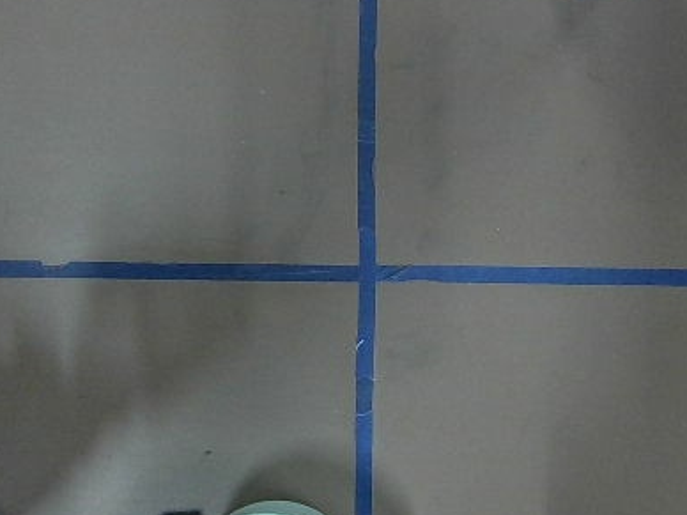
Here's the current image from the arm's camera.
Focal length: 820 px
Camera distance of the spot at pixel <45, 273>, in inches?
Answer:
It's about 19.4 in away.
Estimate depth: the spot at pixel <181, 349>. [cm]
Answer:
Around 49.4 cm.
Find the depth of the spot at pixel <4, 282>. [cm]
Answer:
The camera is 49.5 cm from the spot at pixel <4, 282>.
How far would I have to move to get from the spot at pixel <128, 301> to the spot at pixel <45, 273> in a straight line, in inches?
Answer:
My estimate is 2.0 in.
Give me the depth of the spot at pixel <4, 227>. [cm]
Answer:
Maybe 49.0 cm.
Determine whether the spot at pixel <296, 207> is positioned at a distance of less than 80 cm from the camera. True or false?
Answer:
True
